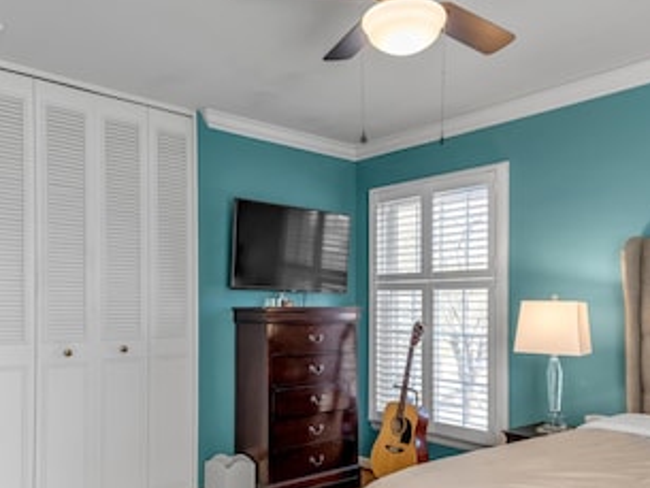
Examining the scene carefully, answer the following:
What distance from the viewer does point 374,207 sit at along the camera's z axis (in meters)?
4.62

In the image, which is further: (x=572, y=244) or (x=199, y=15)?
(x=572, y=244)

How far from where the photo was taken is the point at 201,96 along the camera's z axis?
3.70m

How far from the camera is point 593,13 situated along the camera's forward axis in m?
2.63

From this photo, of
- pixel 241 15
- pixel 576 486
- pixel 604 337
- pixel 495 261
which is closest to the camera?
pixel 576 486

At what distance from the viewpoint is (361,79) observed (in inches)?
134

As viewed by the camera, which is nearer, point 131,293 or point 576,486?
point 576,486

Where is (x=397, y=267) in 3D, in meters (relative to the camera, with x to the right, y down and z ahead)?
(0.53, 0.18, 4.41)

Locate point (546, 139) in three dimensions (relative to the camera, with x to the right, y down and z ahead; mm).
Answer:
(1278, -585, 3570)

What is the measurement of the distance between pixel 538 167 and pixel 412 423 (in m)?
1.70

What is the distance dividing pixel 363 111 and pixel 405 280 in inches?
46.8

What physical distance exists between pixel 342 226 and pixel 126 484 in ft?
7.22

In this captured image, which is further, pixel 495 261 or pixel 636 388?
pixel 495 261

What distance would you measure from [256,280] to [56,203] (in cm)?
127

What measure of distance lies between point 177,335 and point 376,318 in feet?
4.90

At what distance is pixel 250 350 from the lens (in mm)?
3826

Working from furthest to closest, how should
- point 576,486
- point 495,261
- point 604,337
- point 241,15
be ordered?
1. point 495,261
2. point 604,337
3. point 241,15
4. point 576,486

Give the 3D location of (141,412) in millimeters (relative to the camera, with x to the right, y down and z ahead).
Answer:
(-1074, 1001, 3559)

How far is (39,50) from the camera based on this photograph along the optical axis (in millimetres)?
3078

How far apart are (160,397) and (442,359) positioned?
181 cm

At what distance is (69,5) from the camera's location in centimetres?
262

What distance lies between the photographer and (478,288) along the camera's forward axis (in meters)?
3.85

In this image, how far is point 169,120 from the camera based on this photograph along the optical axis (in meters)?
3.84
